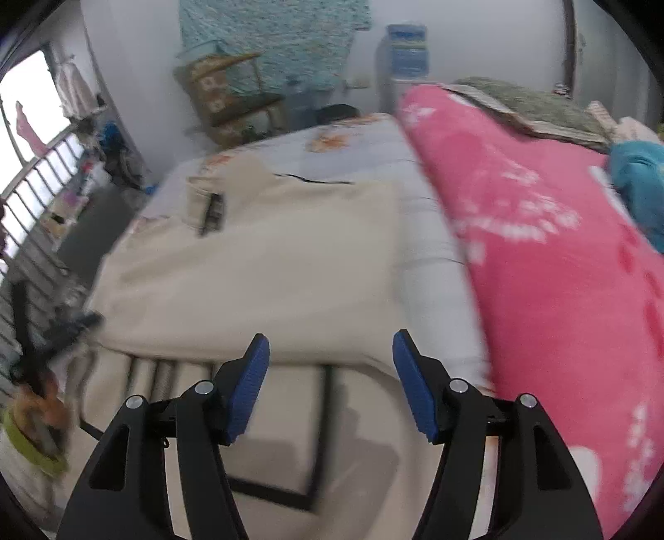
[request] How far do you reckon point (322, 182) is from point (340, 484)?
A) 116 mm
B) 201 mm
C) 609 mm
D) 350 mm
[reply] D
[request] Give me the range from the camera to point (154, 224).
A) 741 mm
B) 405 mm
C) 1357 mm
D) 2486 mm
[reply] B
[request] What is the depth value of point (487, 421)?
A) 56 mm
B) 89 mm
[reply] A
